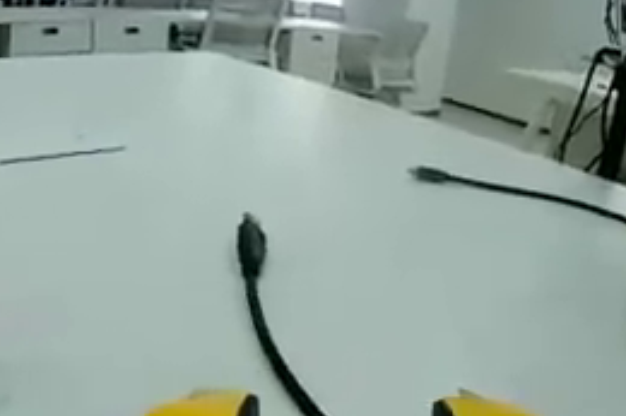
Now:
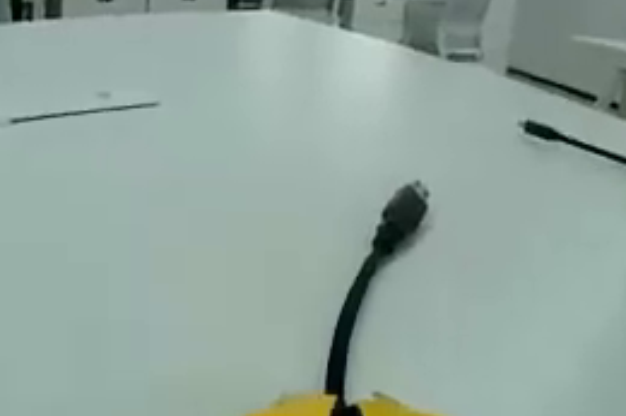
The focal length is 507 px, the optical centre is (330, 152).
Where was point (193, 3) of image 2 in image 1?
[136, 38]
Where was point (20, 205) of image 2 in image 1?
[28, 234]
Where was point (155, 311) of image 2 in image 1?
[150, 310]
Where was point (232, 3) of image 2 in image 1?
[173, 38]
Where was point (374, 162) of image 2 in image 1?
[306, 198]
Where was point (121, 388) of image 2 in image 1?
[134, 360]
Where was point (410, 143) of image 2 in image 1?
[337, 181]
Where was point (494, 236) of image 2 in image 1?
[400, 255]
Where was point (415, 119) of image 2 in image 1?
[342, 160]
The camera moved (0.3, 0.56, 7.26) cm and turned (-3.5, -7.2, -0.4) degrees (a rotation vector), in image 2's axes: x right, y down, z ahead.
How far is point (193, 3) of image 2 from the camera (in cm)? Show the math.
Same point in image 1: (136, 38)
Lens distortion: too large to triangulate
Depth by eye ≈ 229.9 cm
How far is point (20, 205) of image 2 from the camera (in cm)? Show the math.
Same point in image 1: (28, 234)
Lens distortion: too large to triangulate
Depth by eye ≈ 20.9 cm
